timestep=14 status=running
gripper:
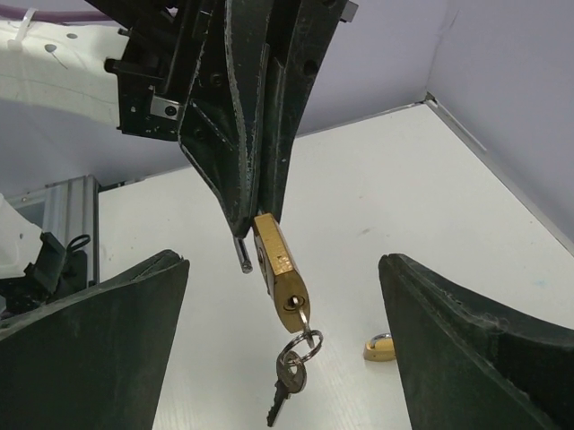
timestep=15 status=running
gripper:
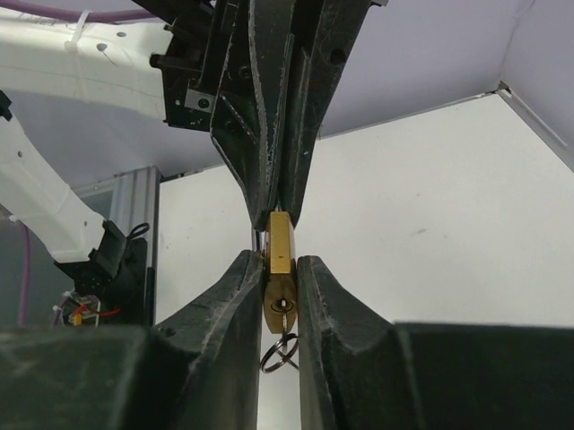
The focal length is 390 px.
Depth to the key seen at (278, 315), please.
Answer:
5 inches
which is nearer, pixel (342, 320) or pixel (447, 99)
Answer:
pixel (342, 320)
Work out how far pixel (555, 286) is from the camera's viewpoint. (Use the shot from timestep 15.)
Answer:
20 inches
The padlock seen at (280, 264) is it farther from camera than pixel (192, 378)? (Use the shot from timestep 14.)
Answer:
no
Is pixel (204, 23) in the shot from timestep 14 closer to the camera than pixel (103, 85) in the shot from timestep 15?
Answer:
yes
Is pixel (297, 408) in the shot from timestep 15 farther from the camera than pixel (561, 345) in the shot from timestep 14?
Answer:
yes
